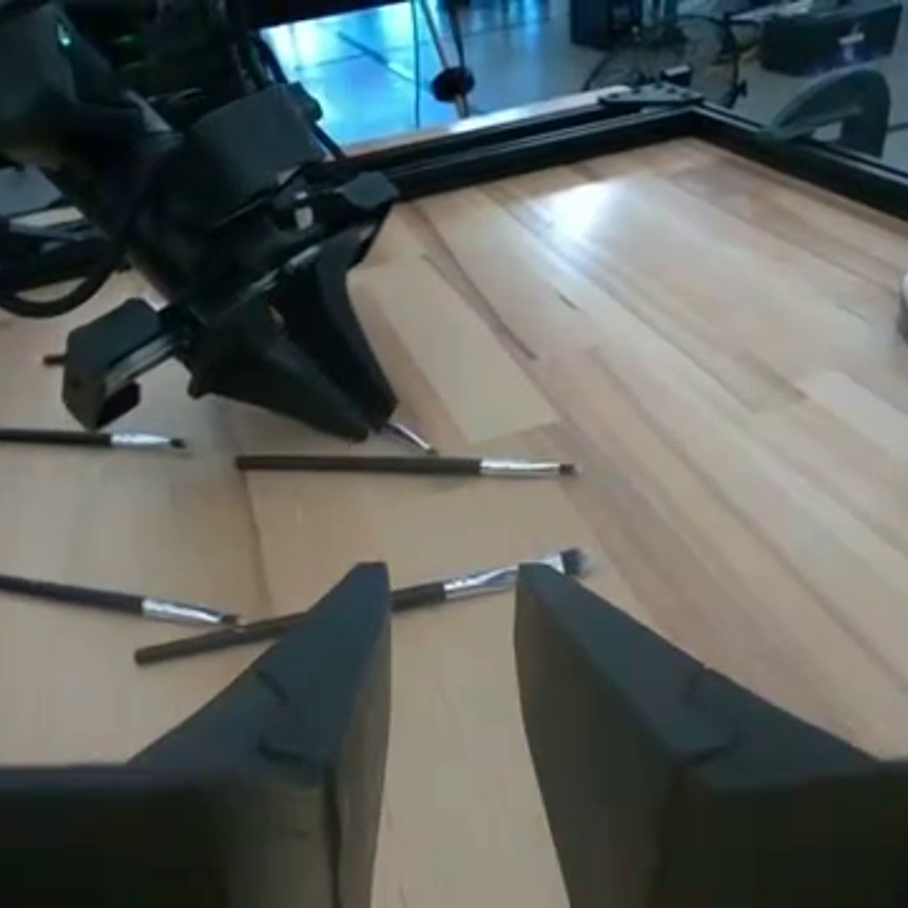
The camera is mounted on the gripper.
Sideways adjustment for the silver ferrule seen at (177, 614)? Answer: My estimate is 0.081 m to the left.
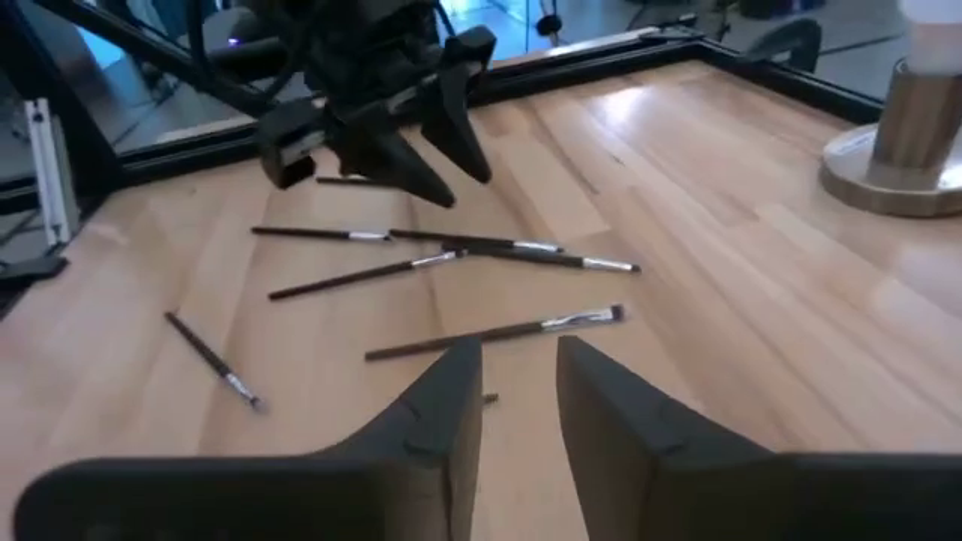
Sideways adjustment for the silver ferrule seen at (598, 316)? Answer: My estimate is 0.060 m to the right.
